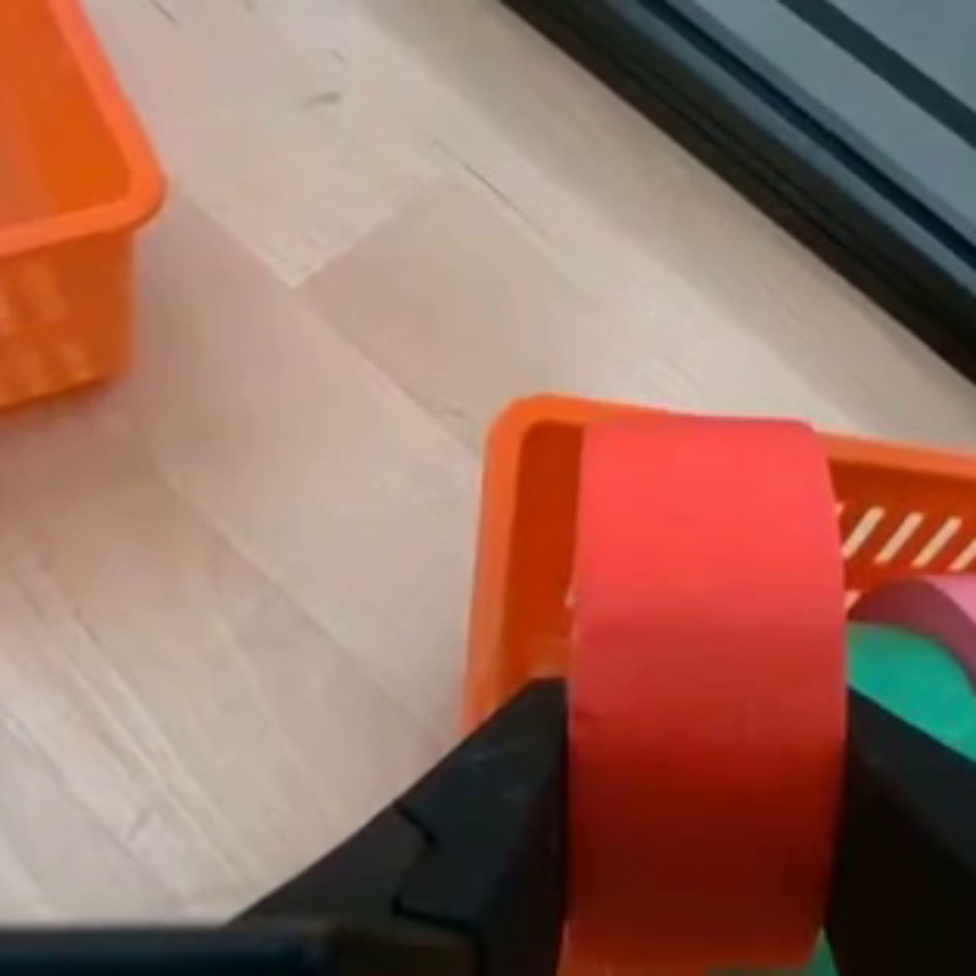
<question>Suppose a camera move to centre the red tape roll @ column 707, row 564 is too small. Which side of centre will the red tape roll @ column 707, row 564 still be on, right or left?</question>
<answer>right</answer>
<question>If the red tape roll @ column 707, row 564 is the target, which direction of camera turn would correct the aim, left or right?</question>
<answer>right</answer>
